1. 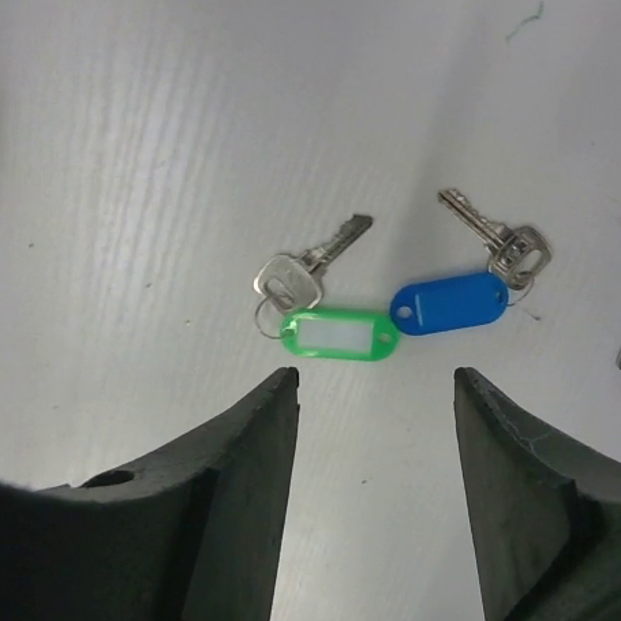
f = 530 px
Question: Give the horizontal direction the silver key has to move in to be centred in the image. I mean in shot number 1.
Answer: Left

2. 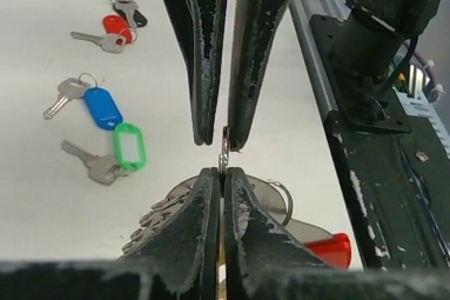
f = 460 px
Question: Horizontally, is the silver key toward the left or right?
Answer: Left

